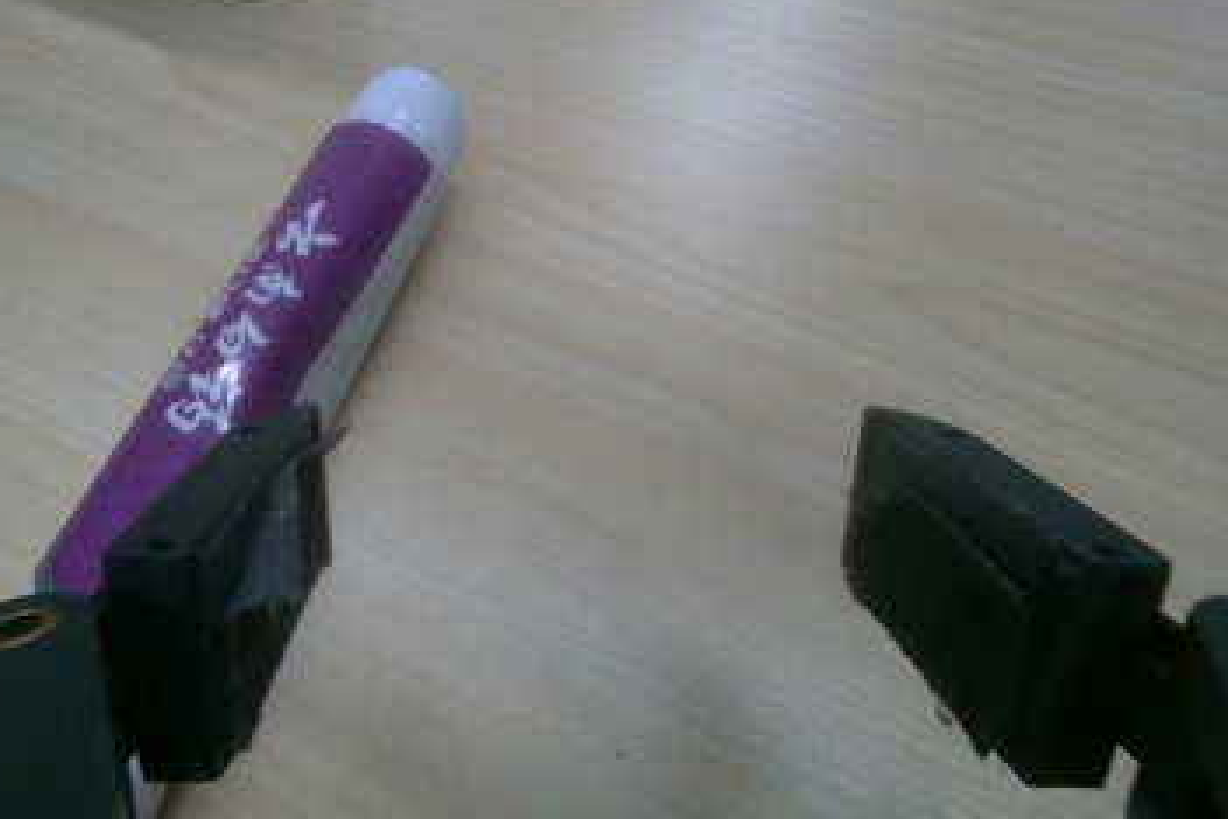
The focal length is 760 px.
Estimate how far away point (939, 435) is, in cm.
8.4
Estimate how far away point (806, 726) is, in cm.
12.9
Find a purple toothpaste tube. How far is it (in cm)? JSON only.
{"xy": [278, 344], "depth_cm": 13.5}
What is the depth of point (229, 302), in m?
0.138
